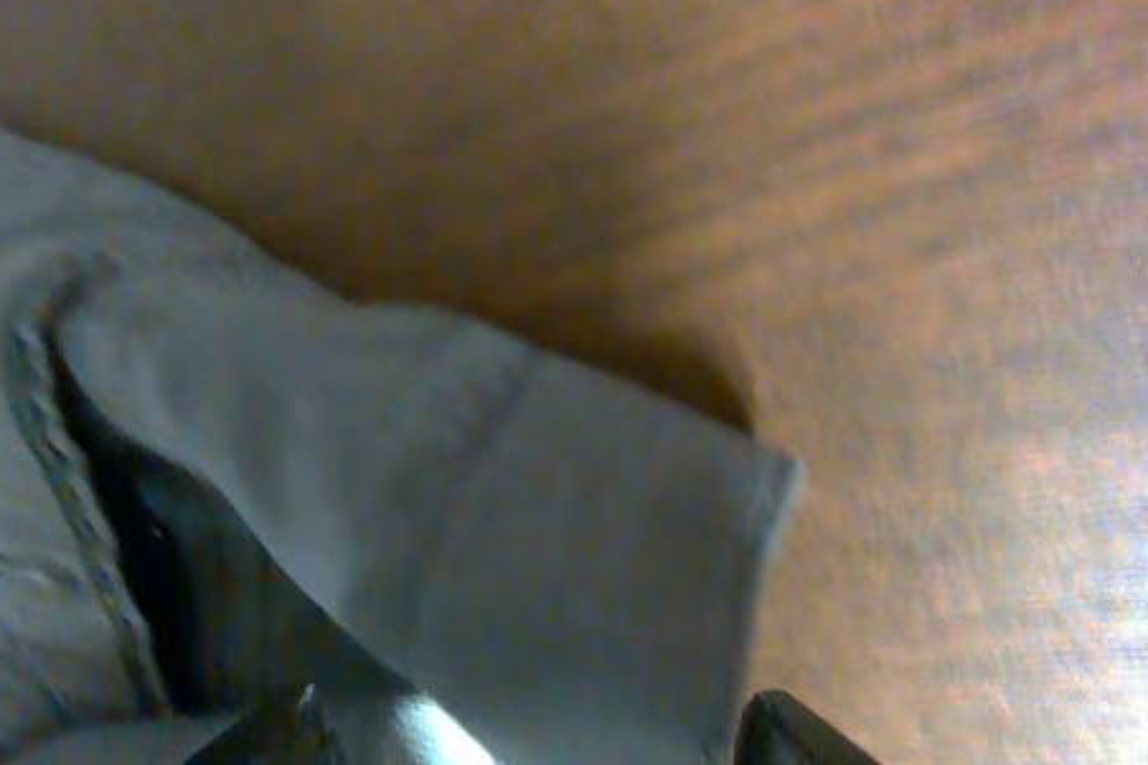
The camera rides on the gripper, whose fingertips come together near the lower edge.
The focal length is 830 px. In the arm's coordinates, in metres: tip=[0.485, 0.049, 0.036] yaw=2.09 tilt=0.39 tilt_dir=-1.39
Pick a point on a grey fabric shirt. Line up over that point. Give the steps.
Grey fabric shirt: pixel (501, 509)
Where the gripper would land: (576, 655)
Gap right in the image ≈ -0.013 m
Gap up in the image ≈ 0.017 m
Image right, in the arm's axes = (cos(yaw), sin(yaw)) = (cos(2.09), sin(2.09)) = (-0.496, 0.868)
Image up, in the arm's axes = (-sin(yaw), cos(yaw)) = (-0.868, -0.496)
Move = gap right × image right + gap up × image up = -0.013 × (-0.496, 0.868) + 0.017 × (-0.868, -0.496) = (-0.008, -0.020) m
Target = tip + move = (0.485, 0.049) + (-0.008, -0.020) = (0.477, 0.029) m
Distance to move = √((-0.008)² + (-0.020)²) = 0.022 m
Lined up before the move (within 0.02 m)? 0.022 ≥ 0.02, so no
